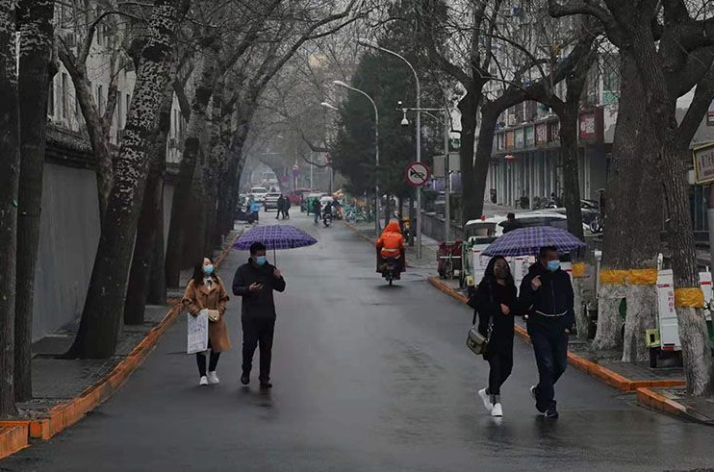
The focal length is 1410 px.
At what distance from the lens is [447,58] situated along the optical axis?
38.2m

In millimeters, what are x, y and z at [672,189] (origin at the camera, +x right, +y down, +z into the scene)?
(3356, -492, 15023)

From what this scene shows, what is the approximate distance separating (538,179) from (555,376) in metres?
61.7

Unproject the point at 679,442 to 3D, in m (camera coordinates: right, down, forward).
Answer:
(2.77, 1.77, 12.10)

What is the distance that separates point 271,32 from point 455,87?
50.6ft

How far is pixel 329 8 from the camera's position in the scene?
39469mm

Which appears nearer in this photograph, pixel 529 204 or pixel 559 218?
pixel 559 218

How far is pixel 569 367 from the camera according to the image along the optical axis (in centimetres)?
1880

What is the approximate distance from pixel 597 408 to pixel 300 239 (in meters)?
6.80

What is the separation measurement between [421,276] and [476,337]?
25.3m

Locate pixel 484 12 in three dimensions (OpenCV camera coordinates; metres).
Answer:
(2.64, -4.62, 29.19)

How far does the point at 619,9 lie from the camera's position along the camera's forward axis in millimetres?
15695

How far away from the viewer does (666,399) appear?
14.6 meters

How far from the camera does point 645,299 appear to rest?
1803 centimetres

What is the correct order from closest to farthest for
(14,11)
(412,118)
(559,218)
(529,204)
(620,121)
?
(14,11)
(620,121)
(559,218)
(412,118)
(529,204)

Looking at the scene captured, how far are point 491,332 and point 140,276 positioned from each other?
11.2 metres

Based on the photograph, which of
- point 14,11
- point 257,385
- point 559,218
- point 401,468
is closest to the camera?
point 401,468

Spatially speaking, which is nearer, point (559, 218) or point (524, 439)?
point (524, 439)

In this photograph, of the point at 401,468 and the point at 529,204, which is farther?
the point at 529,204

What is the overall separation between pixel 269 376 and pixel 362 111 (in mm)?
51240

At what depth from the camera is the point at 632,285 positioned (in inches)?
714

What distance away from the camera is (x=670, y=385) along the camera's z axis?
52.5 ft

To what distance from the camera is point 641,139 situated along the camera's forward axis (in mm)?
19234
